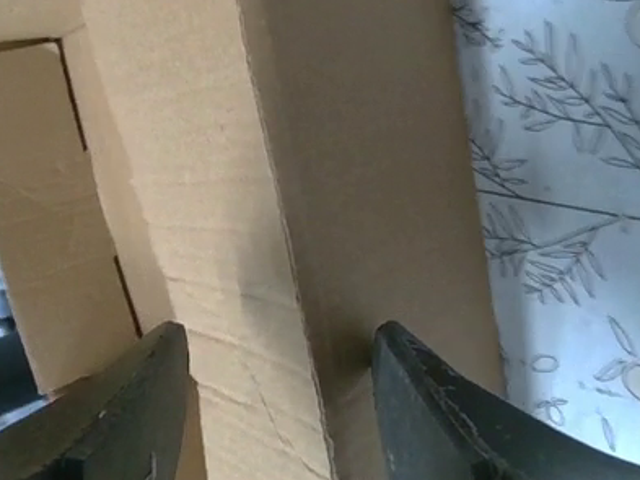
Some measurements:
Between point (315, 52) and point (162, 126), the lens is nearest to point (315, 52).
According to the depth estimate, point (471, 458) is 0.075 m from the camera.
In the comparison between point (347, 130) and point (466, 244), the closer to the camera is point (347, 130).
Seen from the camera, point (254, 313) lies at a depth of 0.152 m.
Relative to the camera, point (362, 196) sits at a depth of 0.147 m.
